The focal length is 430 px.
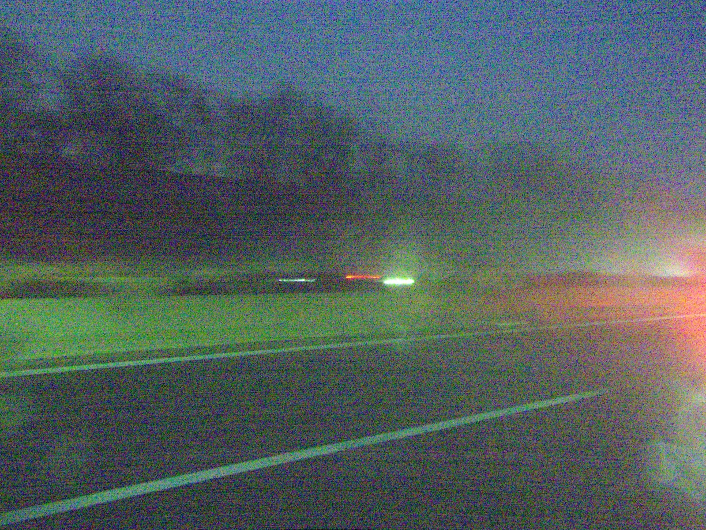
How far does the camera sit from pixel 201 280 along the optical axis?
8.38 m

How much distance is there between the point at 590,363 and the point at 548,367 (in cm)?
68

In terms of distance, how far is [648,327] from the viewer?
11361 mm

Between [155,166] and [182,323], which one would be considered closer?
[182,323]

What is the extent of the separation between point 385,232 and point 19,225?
30.4m

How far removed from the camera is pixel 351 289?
1012 cm

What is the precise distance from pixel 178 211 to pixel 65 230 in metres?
8.22

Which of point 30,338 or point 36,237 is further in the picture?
point 36,237

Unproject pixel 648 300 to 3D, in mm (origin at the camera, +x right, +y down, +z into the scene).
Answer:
(11205, 1286, 17049)

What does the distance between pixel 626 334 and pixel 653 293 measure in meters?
8.54

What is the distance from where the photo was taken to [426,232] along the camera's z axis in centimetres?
5077

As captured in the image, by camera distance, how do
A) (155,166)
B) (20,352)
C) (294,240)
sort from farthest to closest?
(155,166), (294,240), (20,352)

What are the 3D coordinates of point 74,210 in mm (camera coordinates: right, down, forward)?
(-20234, -3820, 30617)

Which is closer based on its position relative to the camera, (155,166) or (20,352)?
(20,352)

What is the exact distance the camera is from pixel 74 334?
6.98m

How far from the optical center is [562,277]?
48.1 ft

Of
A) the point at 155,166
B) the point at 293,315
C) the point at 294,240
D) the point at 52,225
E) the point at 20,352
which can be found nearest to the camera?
the point at 20,352

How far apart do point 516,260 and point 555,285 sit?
42.4 metres

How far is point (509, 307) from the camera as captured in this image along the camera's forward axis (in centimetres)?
1274

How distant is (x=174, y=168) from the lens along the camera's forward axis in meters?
45.8

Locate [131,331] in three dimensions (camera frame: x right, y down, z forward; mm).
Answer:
(-3916, 1138, 7500)

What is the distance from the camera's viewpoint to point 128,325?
7474mm

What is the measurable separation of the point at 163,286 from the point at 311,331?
10.1 feet
